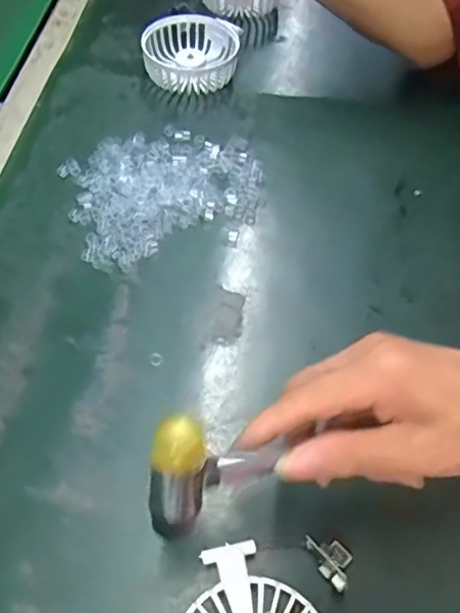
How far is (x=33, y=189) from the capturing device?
1.545ft

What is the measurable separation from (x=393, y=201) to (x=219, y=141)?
15.5cm

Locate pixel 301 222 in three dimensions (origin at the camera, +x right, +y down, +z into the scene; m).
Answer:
(0.057, -0.067, 0.463)

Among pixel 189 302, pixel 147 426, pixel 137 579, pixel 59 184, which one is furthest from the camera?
pixel 59 184

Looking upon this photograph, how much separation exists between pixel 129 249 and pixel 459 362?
26.0 centimetres

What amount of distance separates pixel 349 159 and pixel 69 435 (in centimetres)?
31.9

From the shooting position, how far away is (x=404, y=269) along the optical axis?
17.20 inches

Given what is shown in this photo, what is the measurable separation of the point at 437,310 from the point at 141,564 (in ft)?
0.86

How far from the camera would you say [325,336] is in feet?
1.35

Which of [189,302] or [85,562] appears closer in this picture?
[85,562]

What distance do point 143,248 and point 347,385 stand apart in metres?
0.23

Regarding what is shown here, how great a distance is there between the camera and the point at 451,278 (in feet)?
1.43

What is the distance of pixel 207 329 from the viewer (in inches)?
16.20

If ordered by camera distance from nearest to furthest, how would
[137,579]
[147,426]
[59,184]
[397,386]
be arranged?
[397,386]
[137,579]
[147,426]
[59,184]

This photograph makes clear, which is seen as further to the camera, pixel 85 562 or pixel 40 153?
pixel 40 153

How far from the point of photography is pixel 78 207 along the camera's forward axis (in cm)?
45.8

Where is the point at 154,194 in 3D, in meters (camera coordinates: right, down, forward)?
(-0.061, -0.090, 0.461)

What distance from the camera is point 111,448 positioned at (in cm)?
36.5

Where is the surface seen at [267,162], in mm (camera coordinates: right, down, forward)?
(32, -121, 484)

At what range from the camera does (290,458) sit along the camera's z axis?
10.65 inches

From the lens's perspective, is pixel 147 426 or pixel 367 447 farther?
pixel 147 426

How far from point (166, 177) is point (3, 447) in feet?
0.79

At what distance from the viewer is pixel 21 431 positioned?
0.37 m
